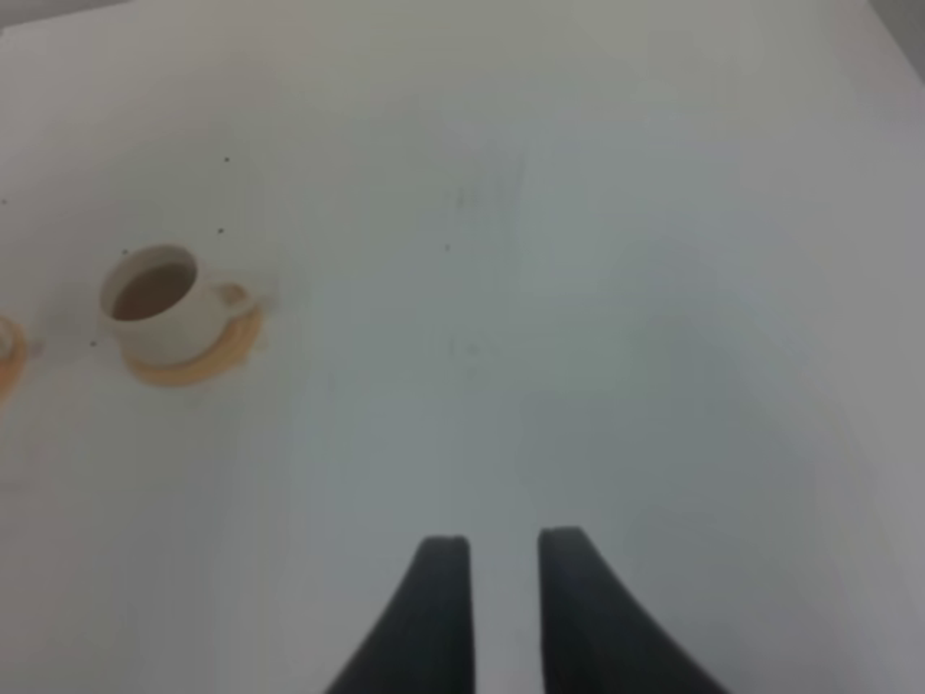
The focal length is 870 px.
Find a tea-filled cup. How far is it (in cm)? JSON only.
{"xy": [153, 300], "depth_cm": 46.9}
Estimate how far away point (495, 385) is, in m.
0.439
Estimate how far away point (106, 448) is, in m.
0.446
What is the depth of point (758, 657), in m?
0.342
